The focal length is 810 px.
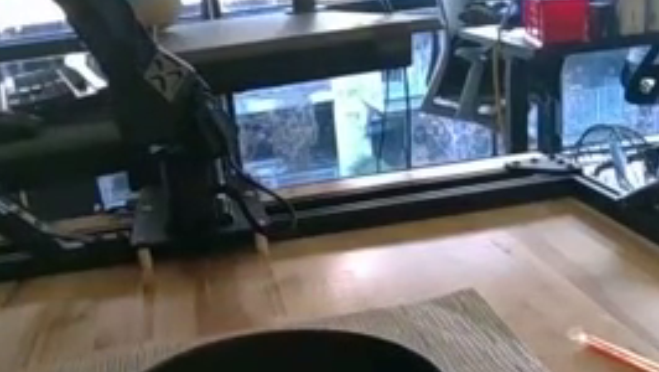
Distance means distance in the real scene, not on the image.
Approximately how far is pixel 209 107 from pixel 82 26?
0.438 feet

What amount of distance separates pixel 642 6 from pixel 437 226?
2.023m

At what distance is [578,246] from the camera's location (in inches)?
26.36

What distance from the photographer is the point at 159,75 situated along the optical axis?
0.684 meters

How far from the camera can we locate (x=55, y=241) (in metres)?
0.743

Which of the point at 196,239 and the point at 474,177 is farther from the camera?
the point at 474,177

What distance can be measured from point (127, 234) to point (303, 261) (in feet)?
0.588

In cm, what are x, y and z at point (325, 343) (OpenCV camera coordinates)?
(-0.2, 7.4, 37.3)

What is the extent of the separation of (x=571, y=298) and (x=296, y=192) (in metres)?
0.332

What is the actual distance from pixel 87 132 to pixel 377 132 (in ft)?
7.749

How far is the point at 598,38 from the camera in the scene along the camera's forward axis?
2.535 m

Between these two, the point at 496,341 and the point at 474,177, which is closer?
the point at 496,341

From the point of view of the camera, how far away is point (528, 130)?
10.005ft

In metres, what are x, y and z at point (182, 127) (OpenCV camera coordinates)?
(-0.130, -0.049, 0.713)

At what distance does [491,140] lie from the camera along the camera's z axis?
299.7cm

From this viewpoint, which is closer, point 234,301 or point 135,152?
point 234,301

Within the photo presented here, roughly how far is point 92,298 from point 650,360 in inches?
17.19

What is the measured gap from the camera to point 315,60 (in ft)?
4.246

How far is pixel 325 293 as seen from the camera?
62.2cm

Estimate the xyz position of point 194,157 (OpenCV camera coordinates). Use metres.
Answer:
(-0.124, -0.025, 0.741)

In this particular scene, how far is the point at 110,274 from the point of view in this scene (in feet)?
2.362

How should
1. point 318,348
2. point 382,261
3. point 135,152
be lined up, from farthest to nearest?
1. point 135,152
2. point 382,261
3. point 318,348

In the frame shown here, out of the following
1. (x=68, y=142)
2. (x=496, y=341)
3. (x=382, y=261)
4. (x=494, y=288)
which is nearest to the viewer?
(x=496, y=341)
